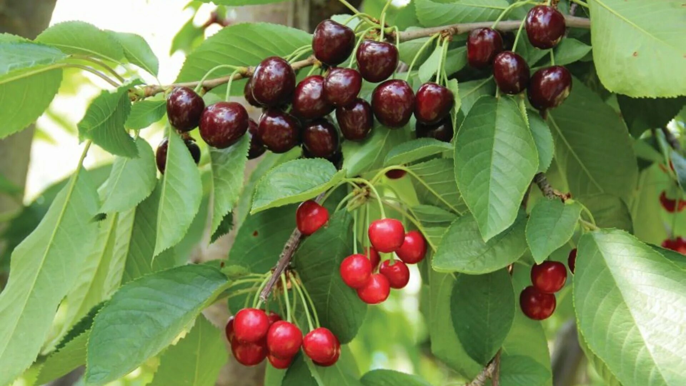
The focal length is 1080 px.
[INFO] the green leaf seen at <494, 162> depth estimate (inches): 18.8
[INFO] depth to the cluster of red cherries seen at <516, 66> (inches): 20.0
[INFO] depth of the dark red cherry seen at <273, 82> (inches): 20.4
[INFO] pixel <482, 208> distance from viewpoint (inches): 18.2
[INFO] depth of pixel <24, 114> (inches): 21.4
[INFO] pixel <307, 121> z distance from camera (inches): 20.9
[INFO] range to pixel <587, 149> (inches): 23.4
